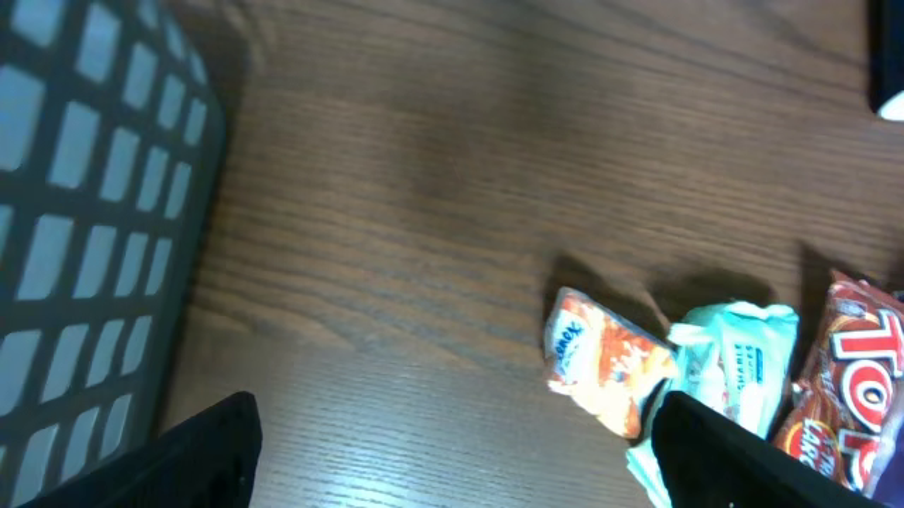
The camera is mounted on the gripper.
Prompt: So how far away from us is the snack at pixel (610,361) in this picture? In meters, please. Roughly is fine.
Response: Close to 0.22 m.

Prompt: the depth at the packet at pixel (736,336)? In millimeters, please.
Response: Roughly 222 mm.

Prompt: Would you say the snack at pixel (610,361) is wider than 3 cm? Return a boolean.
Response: true

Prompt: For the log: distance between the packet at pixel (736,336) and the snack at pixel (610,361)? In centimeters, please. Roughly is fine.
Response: Around 6 cm.

